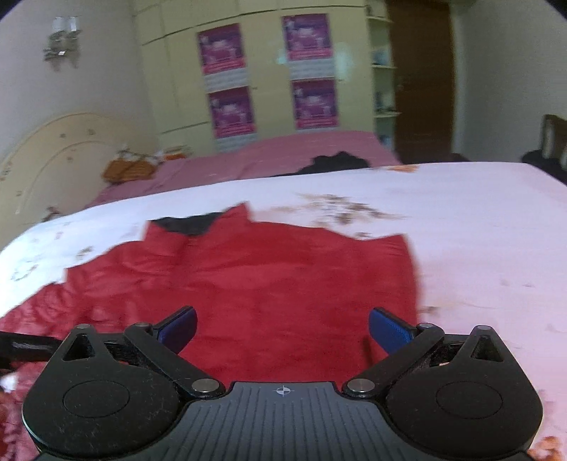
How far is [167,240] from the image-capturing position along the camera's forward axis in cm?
36.3

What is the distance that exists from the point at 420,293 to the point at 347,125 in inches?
87.95

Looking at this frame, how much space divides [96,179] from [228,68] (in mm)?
1352

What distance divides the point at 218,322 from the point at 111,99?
6.488 feet

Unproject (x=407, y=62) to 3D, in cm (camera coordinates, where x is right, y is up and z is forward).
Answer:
(124.0, 189.6, 206.9)

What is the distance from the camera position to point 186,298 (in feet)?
0.858

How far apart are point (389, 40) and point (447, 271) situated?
2.800 m

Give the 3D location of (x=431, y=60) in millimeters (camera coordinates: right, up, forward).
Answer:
(1538, 1988, 2022)

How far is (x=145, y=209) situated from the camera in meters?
0.501

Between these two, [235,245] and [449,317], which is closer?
[449,317]

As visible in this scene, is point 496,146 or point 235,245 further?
point 496,146

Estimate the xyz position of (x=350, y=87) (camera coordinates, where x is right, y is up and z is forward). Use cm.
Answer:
(53.6, 135.8, 194.3)

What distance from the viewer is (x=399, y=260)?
0.932 ft

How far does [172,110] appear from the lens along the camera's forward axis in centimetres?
196.9

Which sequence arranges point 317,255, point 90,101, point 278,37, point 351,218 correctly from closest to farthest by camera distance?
point 317,255 → point 351,218 → point 90,101 → point 278,37

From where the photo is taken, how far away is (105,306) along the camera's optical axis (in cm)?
25.5

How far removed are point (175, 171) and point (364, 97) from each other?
5.454 ft

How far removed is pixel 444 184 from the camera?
1.459ft

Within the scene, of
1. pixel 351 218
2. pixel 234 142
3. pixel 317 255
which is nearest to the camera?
pixel 317 255

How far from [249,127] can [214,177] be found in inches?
39.11

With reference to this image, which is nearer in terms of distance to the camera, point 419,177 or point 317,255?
point 317,255

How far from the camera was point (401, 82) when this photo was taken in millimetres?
2211

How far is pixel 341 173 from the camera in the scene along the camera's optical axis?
0.520 metres
